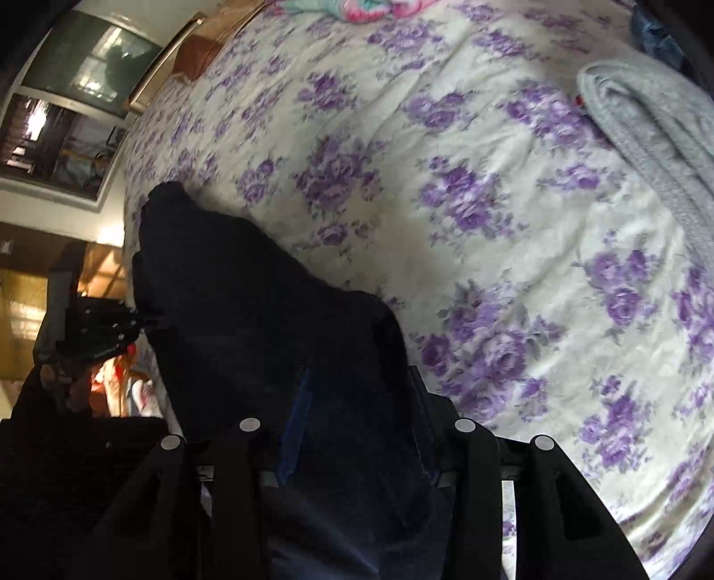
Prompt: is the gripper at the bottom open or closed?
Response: it's open, with a wide gap between the two jaws.

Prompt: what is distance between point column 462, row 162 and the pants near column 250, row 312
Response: 157 mm

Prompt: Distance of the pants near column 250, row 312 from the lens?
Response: 170 mm

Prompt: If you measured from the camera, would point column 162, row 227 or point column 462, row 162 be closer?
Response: Point column 462, row 162

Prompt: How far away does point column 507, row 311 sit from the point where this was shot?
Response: 116 mm

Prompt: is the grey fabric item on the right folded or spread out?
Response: it's folded up.

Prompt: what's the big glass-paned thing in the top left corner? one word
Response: window

